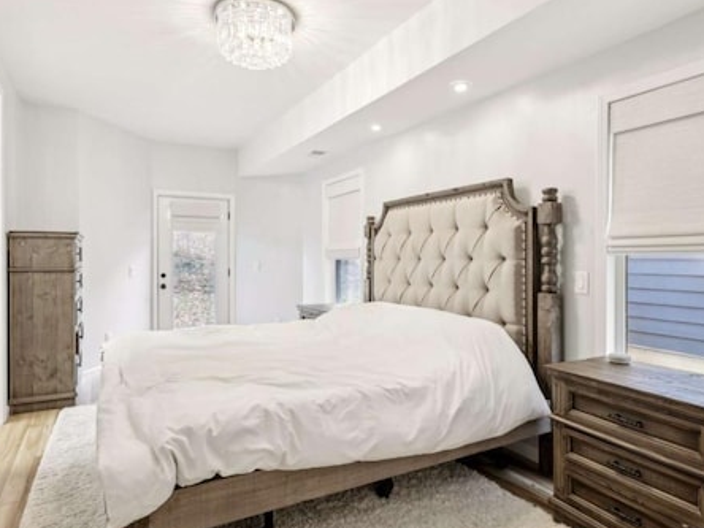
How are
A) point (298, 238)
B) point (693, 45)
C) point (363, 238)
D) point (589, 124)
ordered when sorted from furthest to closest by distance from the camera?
point (298, 238), point (363, 238), point (589, 124), point (693, 45)

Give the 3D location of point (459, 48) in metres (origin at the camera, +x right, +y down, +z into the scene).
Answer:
(0.54, -1.09, 2.35)

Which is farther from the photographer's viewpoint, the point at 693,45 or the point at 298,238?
the point at 298,238

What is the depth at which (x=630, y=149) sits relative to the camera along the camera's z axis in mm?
2257

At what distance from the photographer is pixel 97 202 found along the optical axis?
4.74 m

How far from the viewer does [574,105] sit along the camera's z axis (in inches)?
98.4

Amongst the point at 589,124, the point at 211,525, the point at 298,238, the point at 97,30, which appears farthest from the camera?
the point at 298,238

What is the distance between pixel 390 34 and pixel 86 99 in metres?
2.89

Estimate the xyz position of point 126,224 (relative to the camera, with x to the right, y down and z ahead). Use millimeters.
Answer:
(-2470, -439, 5181)

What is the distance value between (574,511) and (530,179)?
1.72 meters

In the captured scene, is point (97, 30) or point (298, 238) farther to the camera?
point (298, 238)

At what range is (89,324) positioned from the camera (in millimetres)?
4642

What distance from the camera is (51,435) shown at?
10.6 ft

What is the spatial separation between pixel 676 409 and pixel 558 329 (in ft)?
2.95

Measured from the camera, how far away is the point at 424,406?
2.05 m

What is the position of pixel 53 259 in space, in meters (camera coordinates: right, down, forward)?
(-2.39, -0.04, 3.80)

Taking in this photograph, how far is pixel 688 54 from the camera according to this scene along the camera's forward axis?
2018mm

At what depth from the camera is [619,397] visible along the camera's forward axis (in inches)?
72.1

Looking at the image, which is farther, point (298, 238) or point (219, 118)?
point (298, 238)

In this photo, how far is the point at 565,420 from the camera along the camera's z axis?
2.05 metres

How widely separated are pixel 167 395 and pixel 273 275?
4328 mm

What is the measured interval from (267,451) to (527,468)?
167 cm

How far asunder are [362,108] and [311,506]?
8.09 feet
